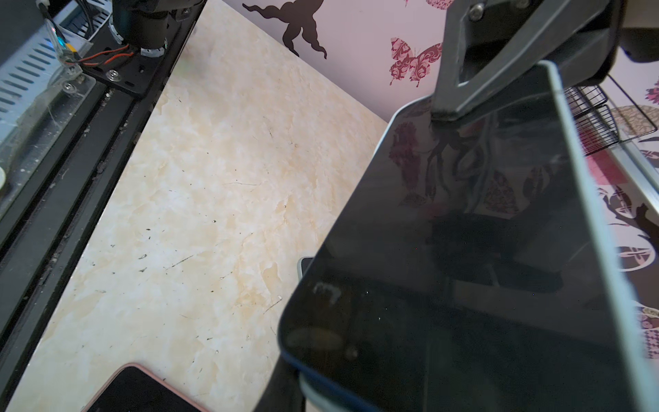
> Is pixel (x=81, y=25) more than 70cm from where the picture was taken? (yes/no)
no
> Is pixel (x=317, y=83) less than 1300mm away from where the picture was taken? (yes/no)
yes
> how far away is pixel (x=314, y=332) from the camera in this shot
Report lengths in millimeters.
Pixel (x=314, y=332) sits about 73mm away.
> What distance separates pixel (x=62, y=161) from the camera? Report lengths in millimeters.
That's 260mm.
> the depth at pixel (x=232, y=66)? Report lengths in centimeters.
That's 47.2cm.
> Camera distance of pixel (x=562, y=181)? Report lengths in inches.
Its depth is about 2.9in.
